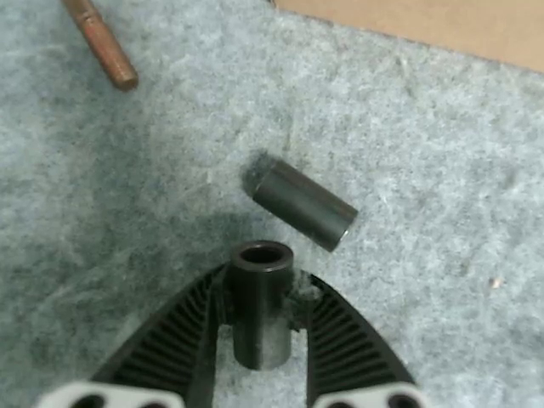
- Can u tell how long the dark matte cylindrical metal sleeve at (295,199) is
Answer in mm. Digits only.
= 33
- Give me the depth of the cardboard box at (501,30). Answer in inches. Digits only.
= 5.7
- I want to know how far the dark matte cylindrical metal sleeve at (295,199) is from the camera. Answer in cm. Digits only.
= 12.5
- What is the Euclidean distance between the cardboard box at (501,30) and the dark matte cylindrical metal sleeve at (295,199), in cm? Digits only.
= 10.2
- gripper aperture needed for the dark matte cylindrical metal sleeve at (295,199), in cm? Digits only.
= 1.6
